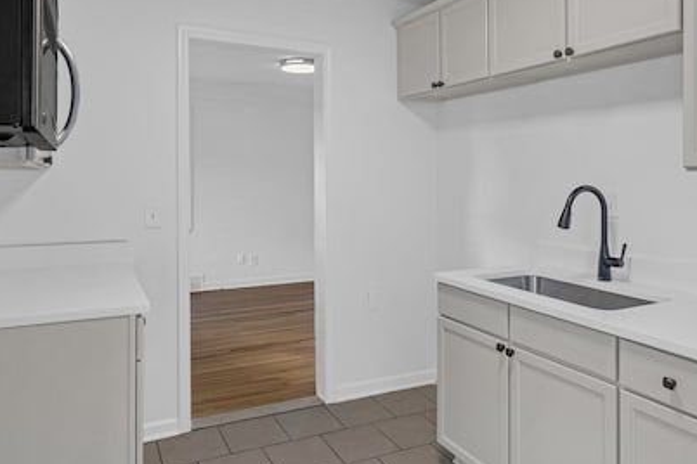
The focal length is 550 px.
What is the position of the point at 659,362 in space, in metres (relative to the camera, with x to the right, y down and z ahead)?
(0.88, 0.36, 1.61)

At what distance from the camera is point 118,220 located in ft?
8.87

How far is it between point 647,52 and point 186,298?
94.3 inches

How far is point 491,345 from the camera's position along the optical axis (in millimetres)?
2263

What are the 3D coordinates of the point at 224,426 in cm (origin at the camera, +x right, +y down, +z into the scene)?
(-65, 100, 297)

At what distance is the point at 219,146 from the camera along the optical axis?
6264 mm

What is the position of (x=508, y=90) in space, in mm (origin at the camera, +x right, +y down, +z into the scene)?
(879, -781, 2973)

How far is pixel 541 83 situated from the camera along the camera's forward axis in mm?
2774

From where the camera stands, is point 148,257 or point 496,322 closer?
point 496,322

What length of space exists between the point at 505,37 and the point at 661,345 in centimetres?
154

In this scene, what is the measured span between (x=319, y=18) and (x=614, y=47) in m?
1.67

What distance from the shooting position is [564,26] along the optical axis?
2203mm

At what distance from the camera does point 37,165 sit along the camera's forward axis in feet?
5.40

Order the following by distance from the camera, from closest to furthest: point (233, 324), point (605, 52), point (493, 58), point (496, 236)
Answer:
point (605, 52)
point (493, 58)
point (496, 236)
point (233, 324)

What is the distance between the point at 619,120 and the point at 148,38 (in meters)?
2.27

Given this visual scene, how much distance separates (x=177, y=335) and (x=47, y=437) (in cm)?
117

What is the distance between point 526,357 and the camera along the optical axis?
6.87 feet

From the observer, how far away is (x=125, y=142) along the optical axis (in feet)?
8.79

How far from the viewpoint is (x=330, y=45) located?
3.12m

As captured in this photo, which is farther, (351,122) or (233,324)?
(233,324)

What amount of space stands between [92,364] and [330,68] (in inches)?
81.4

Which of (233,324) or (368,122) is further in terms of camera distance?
(233,324)

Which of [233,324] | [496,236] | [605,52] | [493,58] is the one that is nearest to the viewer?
[605,52]
